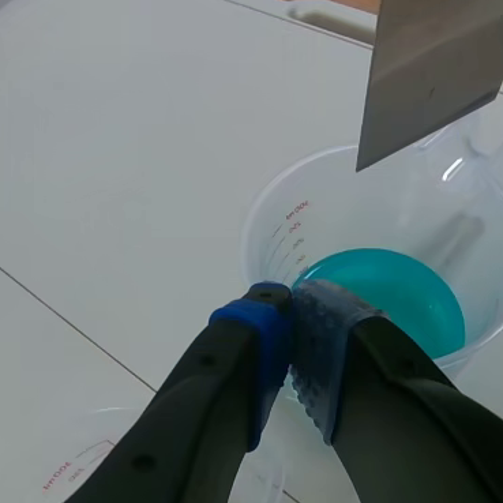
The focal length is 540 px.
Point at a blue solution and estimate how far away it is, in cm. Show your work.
Position in the image: (391, 280)
Opposite edges: (327, 257), (463, 329)
Size in pixels = √((463 - 327)² + (329 - 257)²) = 154 px
Real size ≈ 6.8 cm
Distance = focal length × real size / size in pixels = 540 × 6.8 / 154 = 23.8 cm
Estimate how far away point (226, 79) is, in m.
0.370
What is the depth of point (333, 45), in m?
0.368
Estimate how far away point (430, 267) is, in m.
0.238
